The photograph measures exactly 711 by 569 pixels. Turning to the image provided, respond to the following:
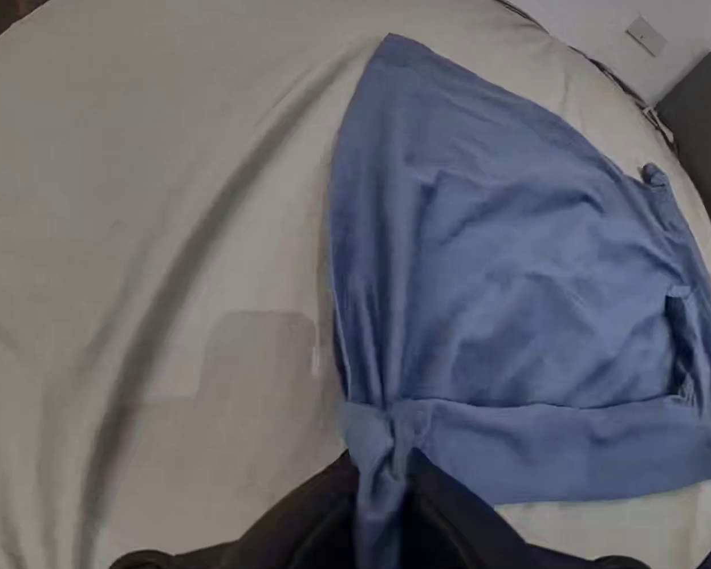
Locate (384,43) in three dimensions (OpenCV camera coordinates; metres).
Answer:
(0.027, -0.283, 0.313)

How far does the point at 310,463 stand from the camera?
0.454 ft

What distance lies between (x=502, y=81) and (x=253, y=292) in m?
0.43

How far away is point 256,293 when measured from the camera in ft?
0.54

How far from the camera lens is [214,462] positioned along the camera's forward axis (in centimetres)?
12.9

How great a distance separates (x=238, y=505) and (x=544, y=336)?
0.20m

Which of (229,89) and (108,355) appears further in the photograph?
(229,89)

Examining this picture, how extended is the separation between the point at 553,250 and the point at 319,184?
0.18m

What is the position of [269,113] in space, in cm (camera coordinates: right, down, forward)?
(-6.7, -13.1, 22.3)

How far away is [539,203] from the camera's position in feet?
0.78

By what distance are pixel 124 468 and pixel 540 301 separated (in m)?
0.27

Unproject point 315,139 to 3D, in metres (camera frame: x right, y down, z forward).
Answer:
(-0.030, -0.105, 0.221)

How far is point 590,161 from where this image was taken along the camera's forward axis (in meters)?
0.31

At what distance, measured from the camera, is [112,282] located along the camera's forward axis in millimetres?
148

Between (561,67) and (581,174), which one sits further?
(561,67)

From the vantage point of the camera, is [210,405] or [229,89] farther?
[229,89]

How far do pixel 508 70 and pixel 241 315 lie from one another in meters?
0.51

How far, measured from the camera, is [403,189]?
0.643ft

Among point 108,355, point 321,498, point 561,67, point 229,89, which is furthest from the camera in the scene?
point 561,67

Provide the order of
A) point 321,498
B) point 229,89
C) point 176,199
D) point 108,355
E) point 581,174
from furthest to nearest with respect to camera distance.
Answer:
point 581,174 → point 229,89 → point 176,199 → point 108,355 → point 321,498

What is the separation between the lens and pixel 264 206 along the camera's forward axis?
18.8 cm

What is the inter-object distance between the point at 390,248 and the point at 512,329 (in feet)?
0.30

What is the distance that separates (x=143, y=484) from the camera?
0.12 meters
